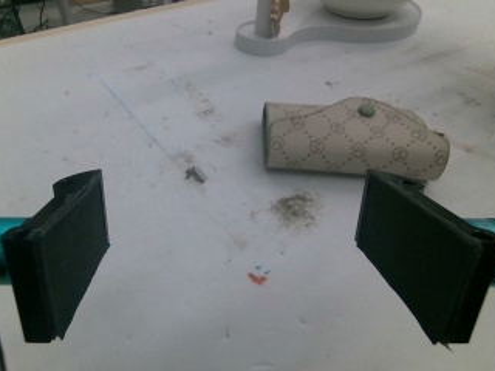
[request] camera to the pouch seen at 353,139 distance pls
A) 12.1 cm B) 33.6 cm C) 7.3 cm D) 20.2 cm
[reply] D)
